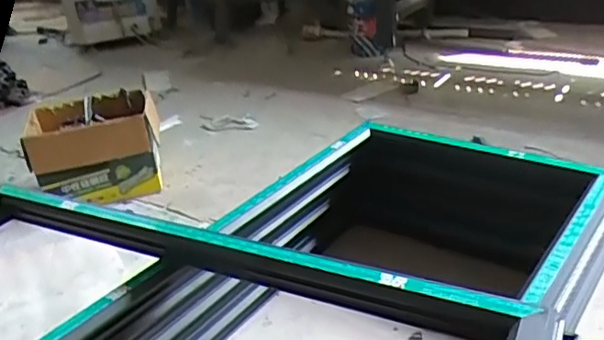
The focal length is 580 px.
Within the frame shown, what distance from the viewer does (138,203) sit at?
1.645m

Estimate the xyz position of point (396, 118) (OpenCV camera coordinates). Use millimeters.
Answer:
(355, -195, 2203)

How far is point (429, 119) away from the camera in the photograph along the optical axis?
6.717 ft

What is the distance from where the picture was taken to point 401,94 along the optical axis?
217.3cm

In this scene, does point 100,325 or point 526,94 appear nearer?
point 100,325

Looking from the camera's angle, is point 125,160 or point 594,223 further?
point 125,160

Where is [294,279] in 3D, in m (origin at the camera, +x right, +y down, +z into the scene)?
(-0.010, 0.145, 0.774)

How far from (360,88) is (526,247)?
1206 mm

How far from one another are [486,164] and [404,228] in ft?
1.049

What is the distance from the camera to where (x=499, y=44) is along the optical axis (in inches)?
97.67

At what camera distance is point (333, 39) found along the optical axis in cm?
276.0

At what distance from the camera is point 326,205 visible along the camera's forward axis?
1285mm

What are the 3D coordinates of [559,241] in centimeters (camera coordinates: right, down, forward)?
(38.0, 10.5, 86.3)

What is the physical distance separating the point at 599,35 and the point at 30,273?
2073 mm

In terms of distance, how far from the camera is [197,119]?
80.03 inches

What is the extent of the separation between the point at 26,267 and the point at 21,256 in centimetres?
3.5

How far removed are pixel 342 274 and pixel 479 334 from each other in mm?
174

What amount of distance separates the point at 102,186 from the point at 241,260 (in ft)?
3.168

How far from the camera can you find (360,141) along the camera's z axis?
4.077 ft

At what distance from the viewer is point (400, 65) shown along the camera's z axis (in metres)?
2.409

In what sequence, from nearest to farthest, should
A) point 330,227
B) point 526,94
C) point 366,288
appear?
point 366,288 < point 330,227 < point 526,94

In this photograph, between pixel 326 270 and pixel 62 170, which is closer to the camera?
pixel 326 270

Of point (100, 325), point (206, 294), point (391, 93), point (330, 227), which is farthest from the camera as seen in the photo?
point (391, 93)
